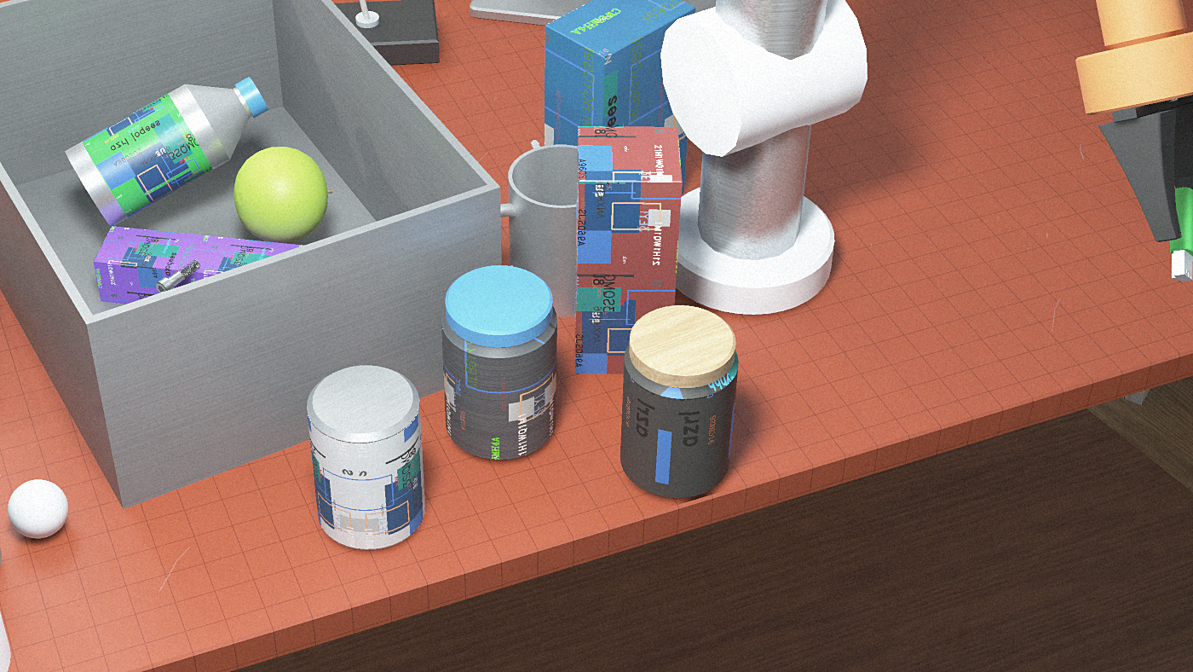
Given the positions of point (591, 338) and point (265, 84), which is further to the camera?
point (265, 84)

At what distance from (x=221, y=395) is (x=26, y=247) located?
17.1 cm

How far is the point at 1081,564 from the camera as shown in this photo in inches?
98.04

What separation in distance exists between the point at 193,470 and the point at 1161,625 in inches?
57.50

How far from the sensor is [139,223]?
159.2 cm

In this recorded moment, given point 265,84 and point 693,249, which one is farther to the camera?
point 265,84

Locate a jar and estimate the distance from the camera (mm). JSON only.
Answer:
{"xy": [678, 401], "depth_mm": 1307}

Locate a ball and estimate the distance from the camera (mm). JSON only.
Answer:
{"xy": [37, 508], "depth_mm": 1309}

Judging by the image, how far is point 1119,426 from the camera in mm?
2676

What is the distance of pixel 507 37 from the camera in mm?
1818

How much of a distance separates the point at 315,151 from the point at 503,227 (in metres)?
0.191

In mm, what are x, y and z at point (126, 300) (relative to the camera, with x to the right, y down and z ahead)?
(-364, -27, 1513)

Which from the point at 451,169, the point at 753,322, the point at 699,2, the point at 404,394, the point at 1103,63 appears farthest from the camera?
the point at 699,2

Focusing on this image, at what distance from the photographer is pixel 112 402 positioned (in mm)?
1294

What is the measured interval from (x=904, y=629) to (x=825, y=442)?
104.4 cm

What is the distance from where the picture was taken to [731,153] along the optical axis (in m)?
1.436

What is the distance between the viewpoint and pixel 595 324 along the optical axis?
1.438 meters

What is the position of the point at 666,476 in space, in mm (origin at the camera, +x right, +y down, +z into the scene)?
(49, 97, 1355)

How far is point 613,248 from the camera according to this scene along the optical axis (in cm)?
139.1
